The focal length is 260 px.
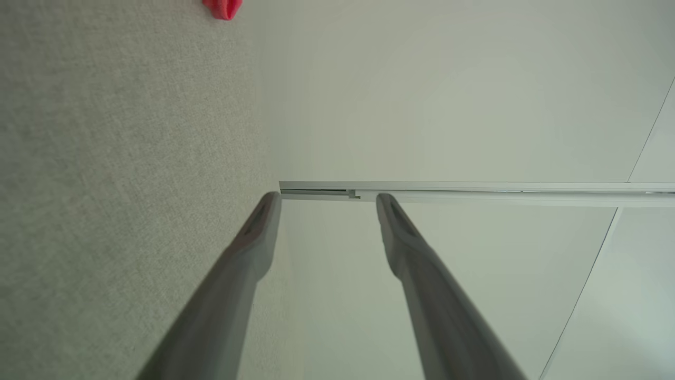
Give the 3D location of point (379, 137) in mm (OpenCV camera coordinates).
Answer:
(116, -120, 701)

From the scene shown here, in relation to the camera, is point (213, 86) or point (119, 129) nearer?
point (119, 129)

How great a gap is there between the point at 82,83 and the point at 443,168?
741 mm

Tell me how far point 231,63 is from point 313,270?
804mm

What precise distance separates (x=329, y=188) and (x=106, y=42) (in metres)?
0.670

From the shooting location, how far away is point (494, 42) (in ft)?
1.909

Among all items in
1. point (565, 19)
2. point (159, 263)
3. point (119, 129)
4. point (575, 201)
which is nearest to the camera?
point (119, 129)

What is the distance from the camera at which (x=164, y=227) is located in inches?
6.66

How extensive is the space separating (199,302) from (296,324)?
52.0 cm

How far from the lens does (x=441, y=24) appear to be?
1.887 feet

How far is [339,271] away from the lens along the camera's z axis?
92.3 cm

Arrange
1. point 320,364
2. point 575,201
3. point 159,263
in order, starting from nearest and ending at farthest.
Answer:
1. point 159,263
2. point 575,201
3. point 320,364

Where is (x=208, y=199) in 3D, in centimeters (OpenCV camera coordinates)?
(-10.8, 1.5, 21.6)

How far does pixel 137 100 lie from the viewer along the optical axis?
0.148 meters

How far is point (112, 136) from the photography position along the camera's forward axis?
0.437 feet

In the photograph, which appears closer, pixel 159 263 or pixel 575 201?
pixel 159 263

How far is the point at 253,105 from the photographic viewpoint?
1.071 ft

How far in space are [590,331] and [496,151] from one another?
2.694 ft

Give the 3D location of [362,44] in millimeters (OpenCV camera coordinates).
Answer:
(61, -325, 606)

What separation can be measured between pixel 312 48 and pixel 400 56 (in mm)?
210

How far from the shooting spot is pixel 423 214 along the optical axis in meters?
0.797

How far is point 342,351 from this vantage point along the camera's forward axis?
1.111 m

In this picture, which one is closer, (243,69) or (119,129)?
(119,129)
